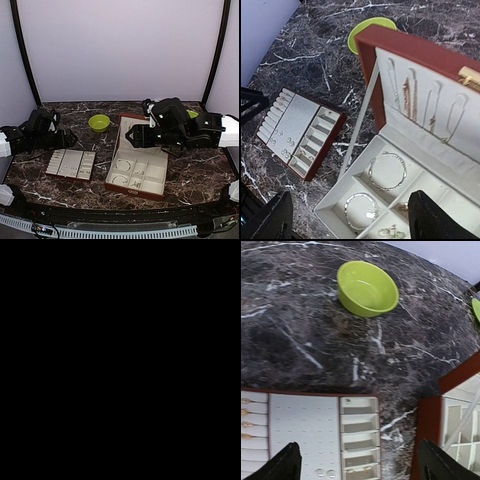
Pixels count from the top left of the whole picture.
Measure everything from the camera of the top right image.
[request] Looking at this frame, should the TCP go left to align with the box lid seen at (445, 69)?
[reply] no
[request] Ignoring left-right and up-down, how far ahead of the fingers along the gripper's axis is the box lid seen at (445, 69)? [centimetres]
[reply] 5.6 cm along the approach axis.
